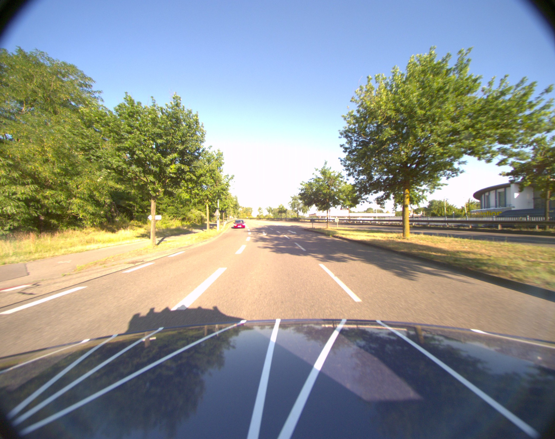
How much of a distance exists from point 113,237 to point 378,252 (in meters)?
19.2

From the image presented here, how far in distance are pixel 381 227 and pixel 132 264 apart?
26.0 meters

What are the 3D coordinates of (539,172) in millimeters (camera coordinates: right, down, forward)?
(16559, -3106, 12387)

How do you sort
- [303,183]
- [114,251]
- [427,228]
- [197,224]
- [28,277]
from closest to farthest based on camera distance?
[28,277] < [114,251] < [427,228] < [303,183] < [197,224]

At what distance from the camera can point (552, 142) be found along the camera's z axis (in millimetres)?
12333

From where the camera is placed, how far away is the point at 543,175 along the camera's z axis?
40.4 ft

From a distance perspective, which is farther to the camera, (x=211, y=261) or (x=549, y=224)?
(x=549, y=224)

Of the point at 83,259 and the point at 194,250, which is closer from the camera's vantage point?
the point at 83,259

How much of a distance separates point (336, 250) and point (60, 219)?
2248 cm

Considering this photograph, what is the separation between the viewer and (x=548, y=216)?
14952 millimetres

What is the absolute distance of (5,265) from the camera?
7836mm

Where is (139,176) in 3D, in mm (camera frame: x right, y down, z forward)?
(-7646, -2475, 10719)

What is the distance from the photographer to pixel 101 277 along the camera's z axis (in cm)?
665

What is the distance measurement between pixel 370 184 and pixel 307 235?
22.3 ft

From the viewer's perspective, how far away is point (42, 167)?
1208 centimetres

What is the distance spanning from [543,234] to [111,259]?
80.3ft

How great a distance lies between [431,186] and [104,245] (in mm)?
18519

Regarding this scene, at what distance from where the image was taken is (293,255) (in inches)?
365

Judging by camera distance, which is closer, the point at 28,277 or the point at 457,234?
the point at 28,277

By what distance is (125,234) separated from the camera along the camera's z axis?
1935 cm

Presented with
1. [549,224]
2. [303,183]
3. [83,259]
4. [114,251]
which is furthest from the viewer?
[303,183]

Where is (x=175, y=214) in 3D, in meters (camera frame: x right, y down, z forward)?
(-18.11, -1.31, 34.07)

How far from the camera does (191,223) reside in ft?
115
